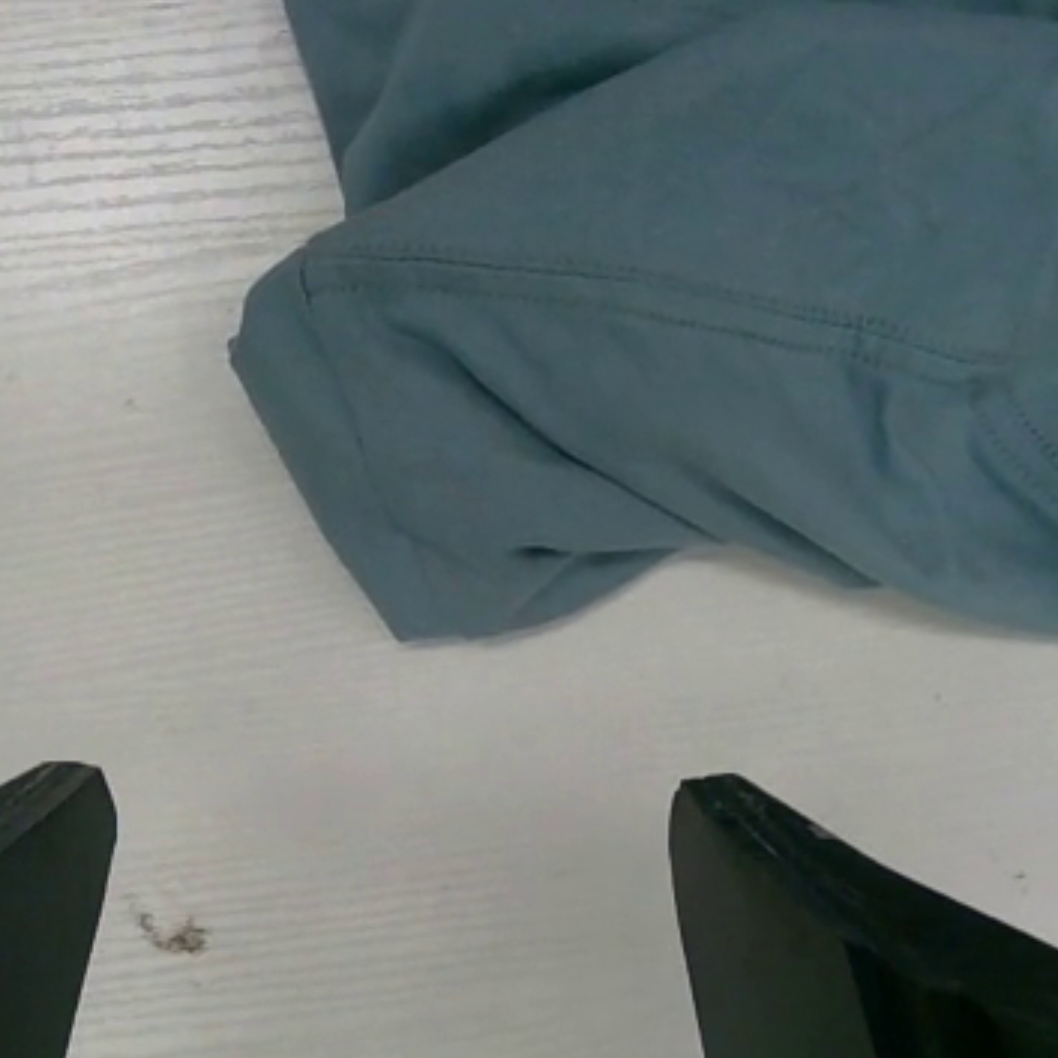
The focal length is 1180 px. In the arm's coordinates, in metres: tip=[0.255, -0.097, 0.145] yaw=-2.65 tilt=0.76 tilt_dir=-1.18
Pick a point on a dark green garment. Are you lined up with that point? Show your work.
Dark green garment: pixel (942, 265)
Going straight down, the gripper lands at: (353, 658)
Gap right in the image ≈ 0.115 m
Gap up in the image ≈ 0.085 m
Image right, in the arm's axes = (cos(yaw), sin(yaw)) = (cos(-2.65), sin(-2.65)) = (-0.882, -0.472)
Image up, in the arm's axes = (-sin(yaw), cos(yaw)) = (0.472, -0.882)
Move = gap right × image right + gap up × image up = 0.115 × (-0.882, -0.472) + 0.085 × (0.472, -0.882) = (-0.061, -0.129) m
New position = tip + move = (0.255, -0.097) + (-0.061, -0.129) = (0.194, -0.226) m
Length of the move = √((-0.061)² + (-0.129)²) = 0.143 m
Lined up (within 0.02 m)? 0.143 ≥ 0.02, so no
